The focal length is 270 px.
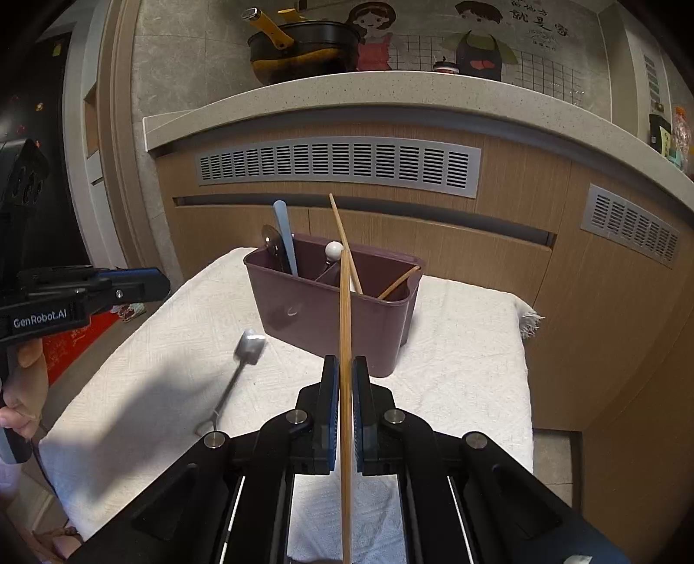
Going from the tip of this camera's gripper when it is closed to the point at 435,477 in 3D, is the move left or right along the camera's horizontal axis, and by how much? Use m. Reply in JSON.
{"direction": "right", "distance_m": 0.020}

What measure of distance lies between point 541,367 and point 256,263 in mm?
589

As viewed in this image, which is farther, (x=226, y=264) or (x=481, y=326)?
(x=226, y=264)

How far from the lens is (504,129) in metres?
0.277

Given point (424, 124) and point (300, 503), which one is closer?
point (300, 503)

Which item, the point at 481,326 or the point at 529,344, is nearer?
the point at 481,326

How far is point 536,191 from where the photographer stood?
30.5 cm

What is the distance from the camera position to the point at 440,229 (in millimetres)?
404

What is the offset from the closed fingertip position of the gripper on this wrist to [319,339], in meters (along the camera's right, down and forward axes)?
(-0.029, 0.012, 0.157)

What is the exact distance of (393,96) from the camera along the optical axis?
0.964ft

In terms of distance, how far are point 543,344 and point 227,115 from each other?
2.518 feet

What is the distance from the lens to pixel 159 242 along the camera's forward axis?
0.642 m

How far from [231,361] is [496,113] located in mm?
470

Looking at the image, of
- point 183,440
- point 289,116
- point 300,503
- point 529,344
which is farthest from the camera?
point 529,344

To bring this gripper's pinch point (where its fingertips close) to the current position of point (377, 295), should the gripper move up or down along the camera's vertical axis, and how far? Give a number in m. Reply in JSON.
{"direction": "up", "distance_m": 0.035}

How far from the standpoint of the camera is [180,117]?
0.417 metres

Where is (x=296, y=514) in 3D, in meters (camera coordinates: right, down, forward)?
(-0.039, 0.176, 0.157)

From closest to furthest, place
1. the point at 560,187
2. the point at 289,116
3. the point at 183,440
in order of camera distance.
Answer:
the point at 183,440 < the point at 560,187 < the point at 289,116

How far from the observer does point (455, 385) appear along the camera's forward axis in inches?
10.31

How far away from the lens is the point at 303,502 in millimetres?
167

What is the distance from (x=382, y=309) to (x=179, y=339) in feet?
0.941

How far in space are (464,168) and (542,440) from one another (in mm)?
842

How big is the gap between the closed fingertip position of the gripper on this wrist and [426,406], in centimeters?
15.8

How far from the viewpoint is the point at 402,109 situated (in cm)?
32.0

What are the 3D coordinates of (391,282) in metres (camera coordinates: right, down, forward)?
(0.050, -0.014, 0.289)

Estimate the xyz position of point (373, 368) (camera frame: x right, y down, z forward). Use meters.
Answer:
(0.029, 0.077, 0.273)

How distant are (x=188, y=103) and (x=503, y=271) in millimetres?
952
